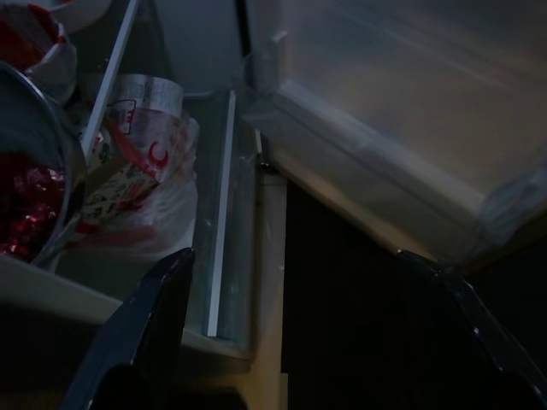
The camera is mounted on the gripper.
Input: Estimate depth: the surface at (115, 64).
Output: 35.0 cm
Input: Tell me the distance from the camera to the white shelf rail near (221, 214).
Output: 54.4 cm
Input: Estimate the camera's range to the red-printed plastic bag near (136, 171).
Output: 35.6 cm
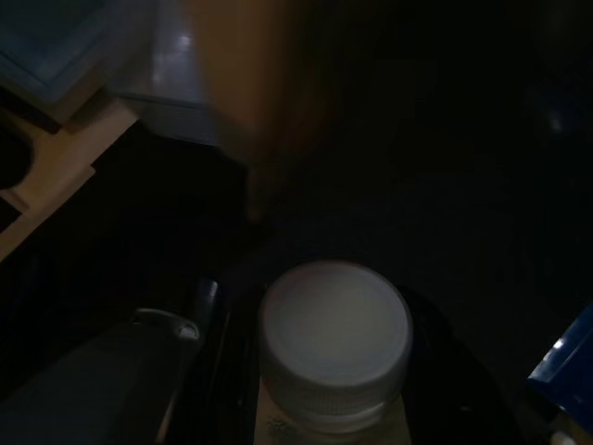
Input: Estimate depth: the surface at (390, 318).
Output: 7.8 cm
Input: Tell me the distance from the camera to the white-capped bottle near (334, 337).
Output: 7.6 cm
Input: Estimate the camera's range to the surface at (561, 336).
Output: 58.4 cm
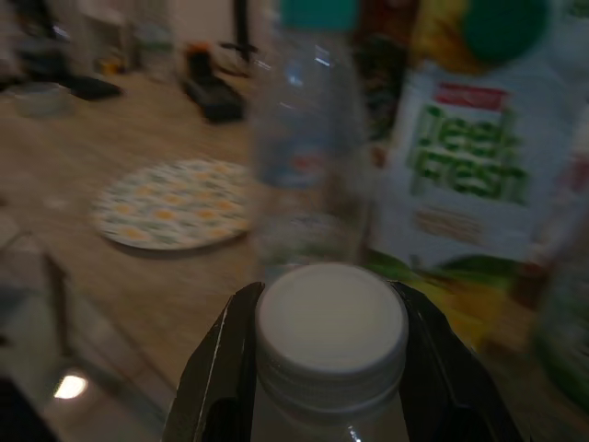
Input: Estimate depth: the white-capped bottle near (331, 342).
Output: 7.6 cm
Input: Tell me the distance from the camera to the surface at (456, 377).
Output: 6.8 cm
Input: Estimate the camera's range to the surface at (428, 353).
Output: 7.4 cm
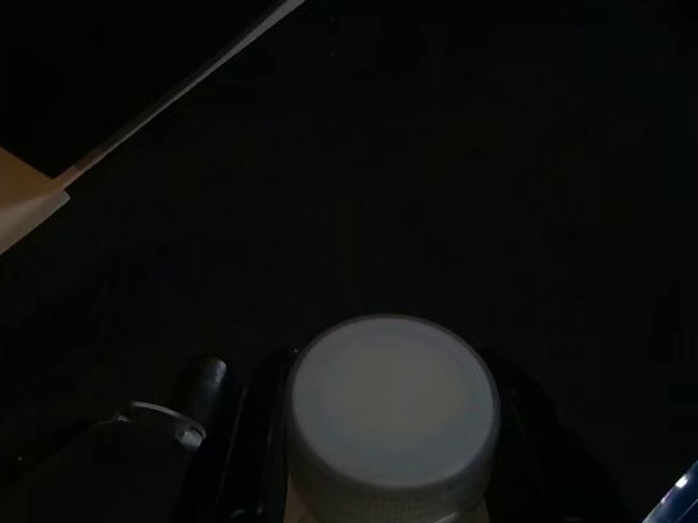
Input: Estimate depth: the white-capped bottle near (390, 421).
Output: 7.9 cm
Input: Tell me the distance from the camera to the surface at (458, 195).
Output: 61.5 cm
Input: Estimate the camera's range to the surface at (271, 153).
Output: 60.0 cm
